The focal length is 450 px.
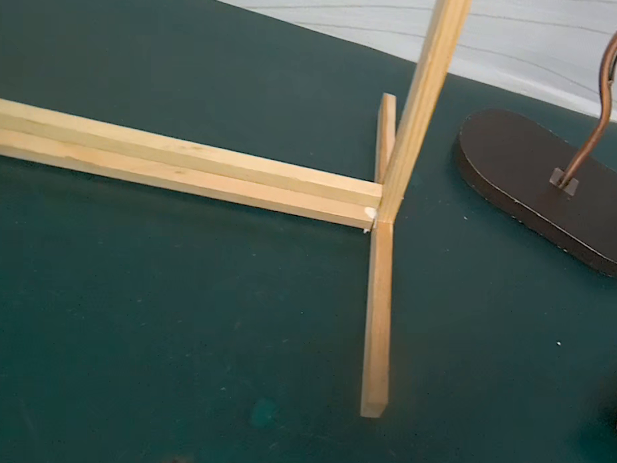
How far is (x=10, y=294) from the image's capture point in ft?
0.99

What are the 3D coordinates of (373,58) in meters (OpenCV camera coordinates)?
(0.079, -0.187, 0.513)

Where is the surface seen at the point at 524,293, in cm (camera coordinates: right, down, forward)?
(18.0, 4.8, 34.3)

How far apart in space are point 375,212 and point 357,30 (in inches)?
10.51

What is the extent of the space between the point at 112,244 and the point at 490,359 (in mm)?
270

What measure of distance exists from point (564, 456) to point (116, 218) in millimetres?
340

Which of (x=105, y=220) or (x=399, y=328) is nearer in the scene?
(x=399, y=328)

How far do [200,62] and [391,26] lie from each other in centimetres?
21.3

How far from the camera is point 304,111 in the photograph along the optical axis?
1.434 feet

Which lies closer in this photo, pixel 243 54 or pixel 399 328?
pixel 399 328

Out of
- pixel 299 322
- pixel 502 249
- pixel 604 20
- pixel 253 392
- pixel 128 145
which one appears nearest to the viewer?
pixel 253 392

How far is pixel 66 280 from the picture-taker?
0.31 metres

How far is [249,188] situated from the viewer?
13.79 inches

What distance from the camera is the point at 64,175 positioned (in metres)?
0.36

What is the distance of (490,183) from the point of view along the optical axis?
1.262 ft

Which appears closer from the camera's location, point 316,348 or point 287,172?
point 316,348

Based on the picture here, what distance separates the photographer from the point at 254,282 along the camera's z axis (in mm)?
323

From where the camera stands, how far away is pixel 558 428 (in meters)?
0.28

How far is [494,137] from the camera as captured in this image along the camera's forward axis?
0.42 m

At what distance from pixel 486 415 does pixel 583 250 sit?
0.18 m

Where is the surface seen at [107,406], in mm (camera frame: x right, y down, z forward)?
(-104, 88, 268)

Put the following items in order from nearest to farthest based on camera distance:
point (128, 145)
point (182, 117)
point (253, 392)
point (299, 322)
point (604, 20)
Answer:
point (253, 392), point (299, 322), point (128, 145), point (182, 117), point (604, 20)

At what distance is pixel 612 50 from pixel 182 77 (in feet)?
1.20
